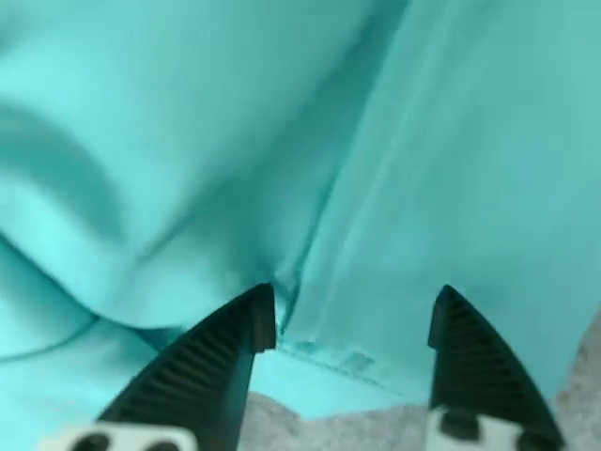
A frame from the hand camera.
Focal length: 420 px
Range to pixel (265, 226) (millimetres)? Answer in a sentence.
The z-distance from the camera to pixel (265, 226) is 128 millimetres.
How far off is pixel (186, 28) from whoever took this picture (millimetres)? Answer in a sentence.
The distance from the camera to pixel (186, 28) is 102 millimetres.
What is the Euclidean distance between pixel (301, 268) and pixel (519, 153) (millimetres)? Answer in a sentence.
Between pixel (301, 268) and pixel (519, 153), the distance is 72 millimetres.
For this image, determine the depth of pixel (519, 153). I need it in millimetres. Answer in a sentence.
The depth of pixel (519, 153) is 122 millimetres.
